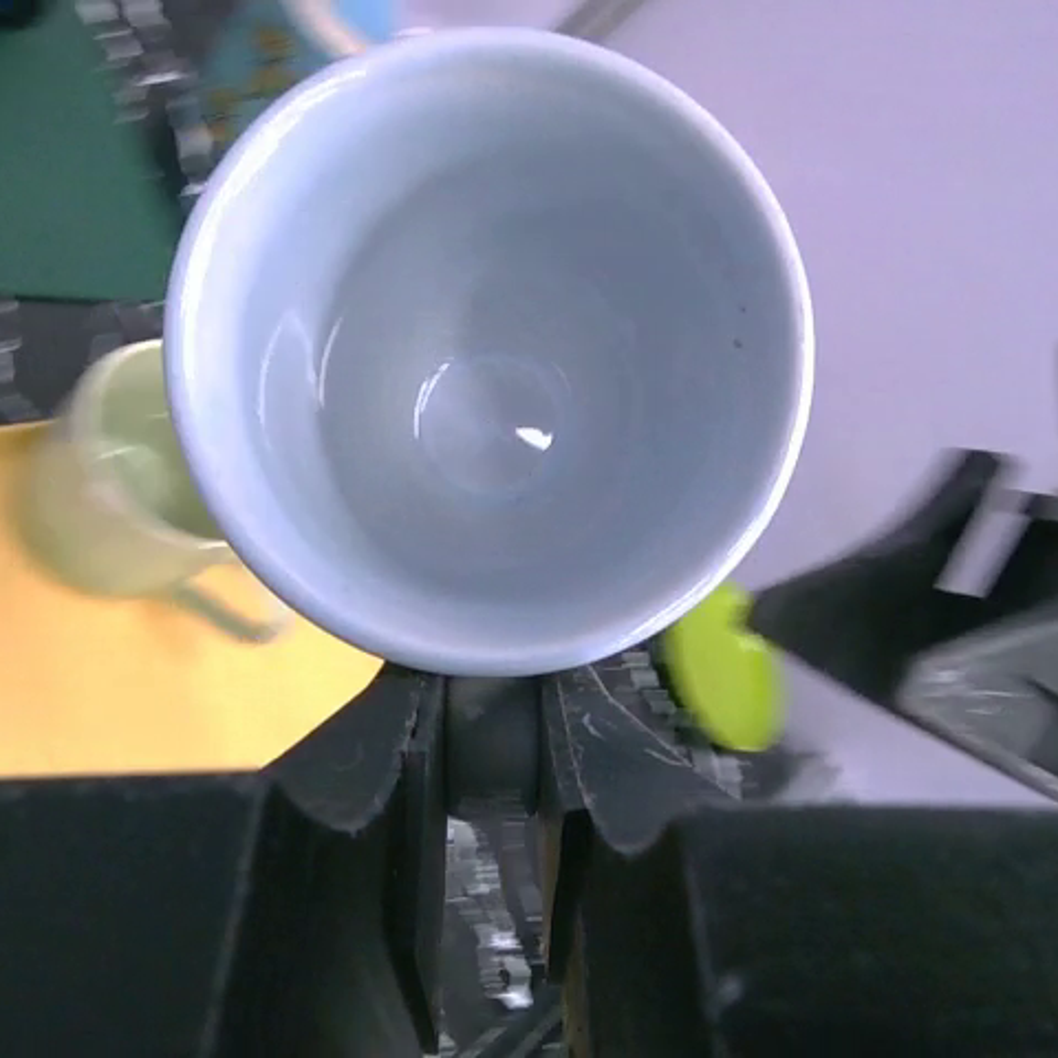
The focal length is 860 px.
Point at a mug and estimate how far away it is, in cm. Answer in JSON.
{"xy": [490, 358], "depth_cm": 15.4}
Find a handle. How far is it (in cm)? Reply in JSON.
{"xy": [195, 600], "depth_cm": 38.5}
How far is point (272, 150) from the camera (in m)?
0.11
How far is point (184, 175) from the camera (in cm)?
49.9
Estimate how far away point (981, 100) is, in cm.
64.4
